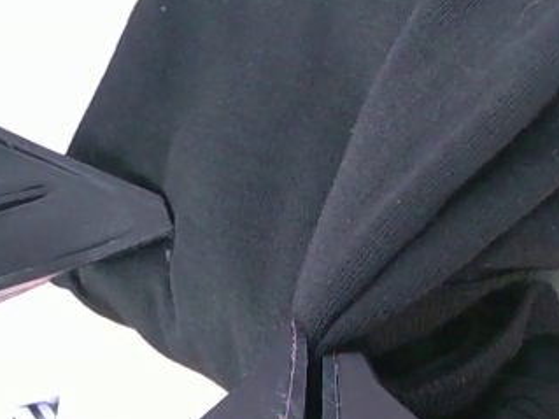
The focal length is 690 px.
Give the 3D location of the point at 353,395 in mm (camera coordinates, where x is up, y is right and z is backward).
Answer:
(-27, 11, -97)

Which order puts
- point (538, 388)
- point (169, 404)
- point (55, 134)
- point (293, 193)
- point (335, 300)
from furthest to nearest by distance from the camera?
point (55, 134)
point (169, 404)
point (293, 193)
point (538, 388)
point (335, 300)

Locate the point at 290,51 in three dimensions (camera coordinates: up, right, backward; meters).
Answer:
(0.041, 0.003, -0.184)

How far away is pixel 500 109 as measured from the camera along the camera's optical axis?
124mm

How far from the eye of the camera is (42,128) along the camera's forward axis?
53.5 centimetres

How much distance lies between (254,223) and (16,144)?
2.84 inches

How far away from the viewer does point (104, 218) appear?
0.660 feet

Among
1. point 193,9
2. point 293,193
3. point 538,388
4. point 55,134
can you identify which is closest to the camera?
point 538,388

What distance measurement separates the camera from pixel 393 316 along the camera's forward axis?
123 millimetres

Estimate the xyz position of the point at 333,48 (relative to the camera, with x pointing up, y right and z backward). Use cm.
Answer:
(4.1, 1.4, -17.7)

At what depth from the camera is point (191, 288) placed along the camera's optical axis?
188 millimetres

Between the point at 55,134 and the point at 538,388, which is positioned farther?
the point at 55,134

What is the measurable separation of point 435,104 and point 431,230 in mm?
26

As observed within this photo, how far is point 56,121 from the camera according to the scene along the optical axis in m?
0.54

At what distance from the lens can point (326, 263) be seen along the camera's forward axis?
125mm

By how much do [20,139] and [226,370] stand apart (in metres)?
0.09

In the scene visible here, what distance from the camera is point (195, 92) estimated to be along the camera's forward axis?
199 millimetres

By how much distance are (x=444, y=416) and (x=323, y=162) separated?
6.7 cm

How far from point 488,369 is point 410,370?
0.059ft

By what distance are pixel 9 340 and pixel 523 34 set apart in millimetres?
567

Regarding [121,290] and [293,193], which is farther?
[121,290]

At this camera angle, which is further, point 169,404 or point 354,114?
point 169,404

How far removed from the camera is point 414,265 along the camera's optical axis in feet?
0.40
